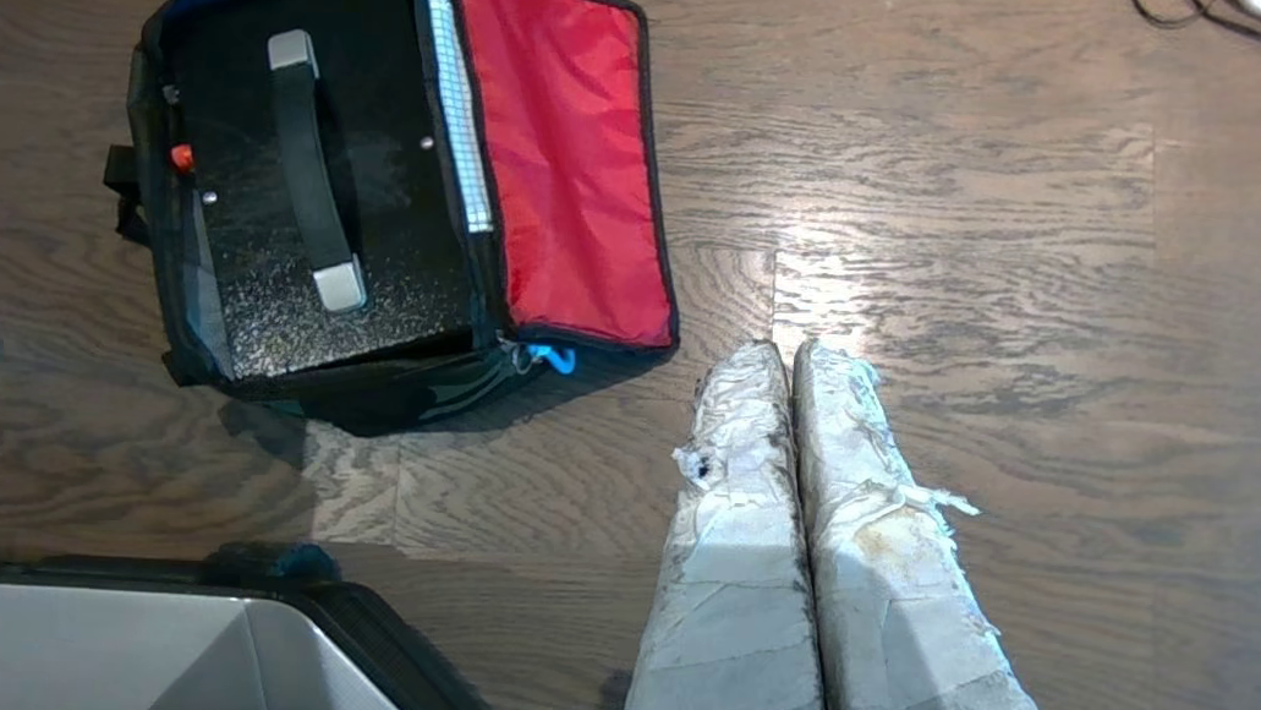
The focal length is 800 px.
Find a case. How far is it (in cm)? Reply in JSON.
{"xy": [300, 205], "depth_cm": 47.6}
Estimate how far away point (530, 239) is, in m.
0.497
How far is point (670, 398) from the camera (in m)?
0.613
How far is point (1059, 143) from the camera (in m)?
0.634
